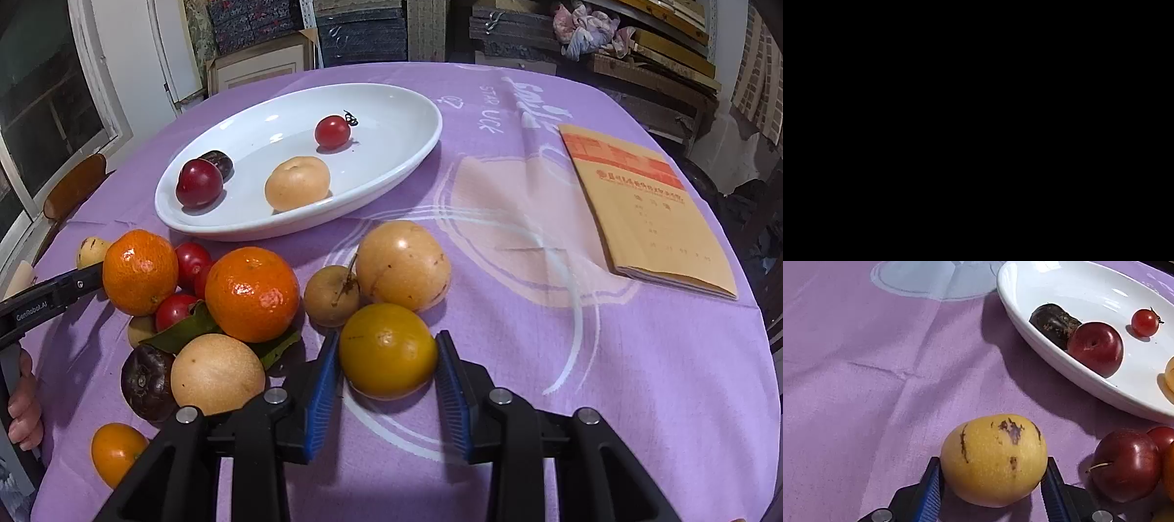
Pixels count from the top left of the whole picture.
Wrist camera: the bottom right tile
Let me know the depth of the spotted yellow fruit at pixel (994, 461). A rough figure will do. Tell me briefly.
I'd say 4 inches.
